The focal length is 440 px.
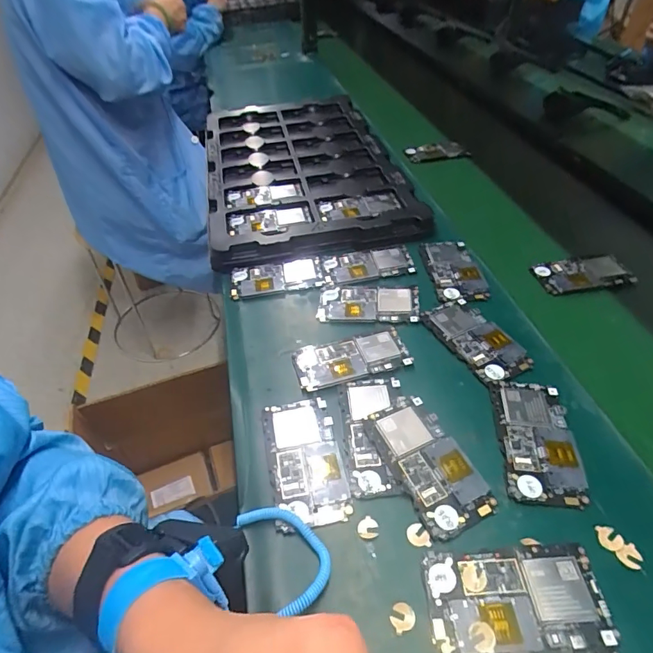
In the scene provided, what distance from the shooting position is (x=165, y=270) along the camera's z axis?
1209 millimetres

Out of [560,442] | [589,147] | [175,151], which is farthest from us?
[589,147]

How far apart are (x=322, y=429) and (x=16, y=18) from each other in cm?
98.4

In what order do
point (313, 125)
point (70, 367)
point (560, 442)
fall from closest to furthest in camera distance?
point (560, 442), point (313, 125), point (70, 367)

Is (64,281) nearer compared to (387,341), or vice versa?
(387,341)

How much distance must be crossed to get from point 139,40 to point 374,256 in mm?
674

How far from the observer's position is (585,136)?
1205mm

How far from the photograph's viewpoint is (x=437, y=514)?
368 mm

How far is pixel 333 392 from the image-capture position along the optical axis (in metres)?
0.462

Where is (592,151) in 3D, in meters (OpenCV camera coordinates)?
(0.745, -0.490, 1.239)

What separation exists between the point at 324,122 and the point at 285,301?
0.609 metres

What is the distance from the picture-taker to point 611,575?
1.097 feet

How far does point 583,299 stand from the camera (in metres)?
0.589

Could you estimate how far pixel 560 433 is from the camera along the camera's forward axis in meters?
0.420

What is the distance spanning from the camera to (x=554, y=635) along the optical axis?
30.7 centimetres

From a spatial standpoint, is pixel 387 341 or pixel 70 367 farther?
pixel 70 367

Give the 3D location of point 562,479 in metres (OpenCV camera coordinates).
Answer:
(0.207, 0.134, 0.388)

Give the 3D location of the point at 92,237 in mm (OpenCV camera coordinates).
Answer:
(-597, -227, 1130)

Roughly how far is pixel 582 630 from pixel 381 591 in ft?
0.457

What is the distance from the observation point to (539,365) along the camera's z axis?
0.488 m

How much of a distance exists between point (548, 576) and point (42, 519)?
359mm

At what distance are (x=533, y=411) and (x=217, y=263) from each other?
448mm
